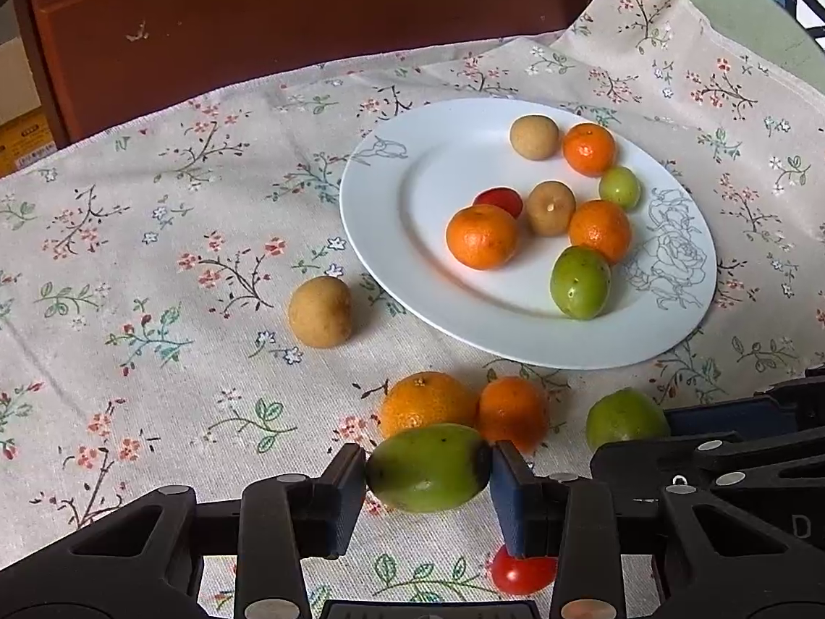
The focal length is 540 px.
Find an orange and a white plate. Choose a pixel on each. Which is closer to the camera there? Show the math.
Orange: at (428, 398), depth ≈ 18.6 cm
White plate: at (424, 163), depth ≈ 29.6 cm
Comparison: 18.6 < 29.6
Closer to the camera: orange
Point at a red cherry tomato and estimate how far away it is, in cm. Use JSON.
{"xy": [517, 578], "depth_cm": 16.1}
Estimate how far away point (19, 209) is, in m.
0.255
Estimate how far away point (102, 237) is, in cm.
25.1
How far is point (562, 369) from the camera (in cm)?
21.4
